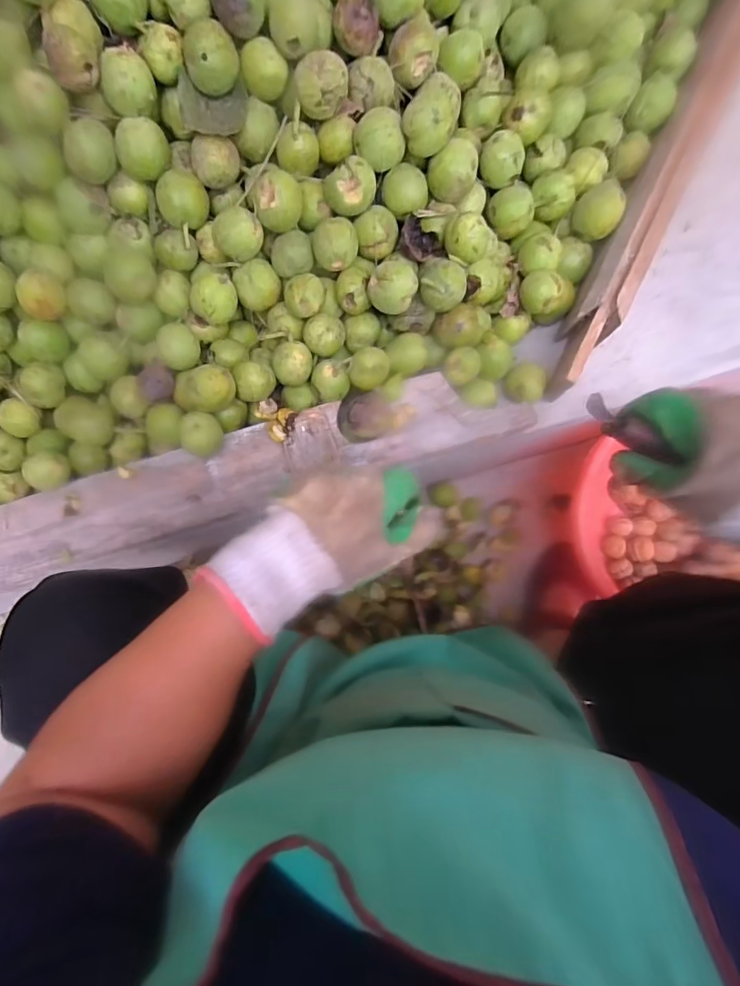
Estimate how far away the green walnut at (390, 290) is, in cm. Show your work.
Opposite edges: (393, 257), (393, 316)
Real size ≈ 6.0 cm
Size in the image = 316 − 257 = 59 px
Focal length ≈ 470 px
Distance from the camera = focal length × real size ÷ size in the image = 470 × 6.0 ÷ 59 = 47.8 cm
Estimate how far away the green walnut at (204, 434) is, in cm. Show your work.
Opposite edges: (201, 412), (201, 457)
Real size ≈ 4.7 cm
Size in the image = 457 − 412 = 45 px
Distance from the camera = focal length × real size ÷ size in the image = 470 × 4.7 ÷ 45 = 49.1 cm
